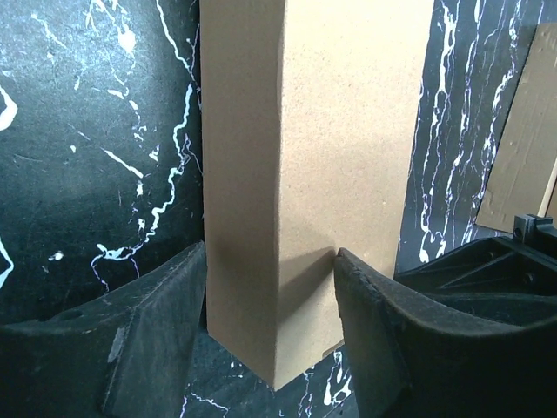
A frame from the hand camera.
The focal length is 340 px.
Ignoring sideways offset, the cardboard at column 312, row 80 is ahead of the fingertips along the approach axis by 24 mm.
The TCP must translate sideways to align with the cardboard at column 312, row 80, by 15 mm right.
